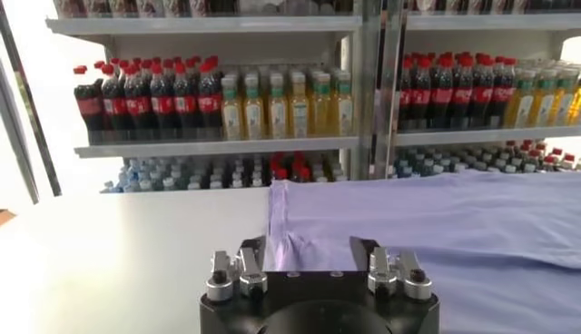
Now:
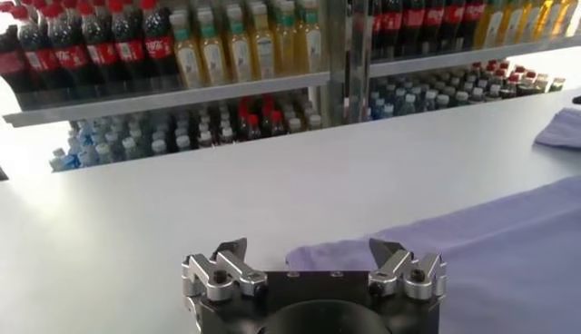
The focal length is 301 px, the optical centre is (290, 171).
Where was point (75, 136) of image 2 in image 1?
[125, 172]
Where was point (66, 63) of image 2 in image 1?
[132, 110]
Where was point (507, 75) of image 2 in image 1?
[543, 156]
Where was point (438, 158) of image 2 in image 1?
[439, 220]
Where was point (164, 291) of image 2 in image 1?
[165, 299]
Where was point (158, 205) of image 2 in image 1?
[177, 229]
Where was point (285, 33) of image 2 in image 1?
[320, 100]
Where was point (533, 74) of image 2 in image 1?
[572, 158]
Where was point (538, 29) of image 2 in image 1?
[573, 114]
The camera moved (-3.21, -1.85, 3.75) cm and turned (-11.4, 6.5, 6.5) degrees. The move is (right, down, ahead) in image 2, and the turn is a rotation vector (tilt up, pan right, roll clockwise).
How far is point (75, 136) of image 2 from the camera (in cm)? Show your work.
Same point in image 1: (125, 172)
Lens distortion: small
Without the rotation = (125, 172) rotated by (11.4, -6.5, -6.5) degrees = (72, 132)
Shift in y = 132 − 136 = -4 px, too small to triangulate
Estimated depth ≈ 98.8 cm
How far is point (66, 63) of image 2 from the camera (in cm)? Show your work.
Same point in image 1: (132, 110)
Lens distortion: small
Without the rotation = (132, 110) rotated by (11.4, -6.5, -6.5) degrees = (63, 60)
Shift in x = 63 − 66 = -3 px, too small to triangulate
Estimated depth ≈ 74.7 cm
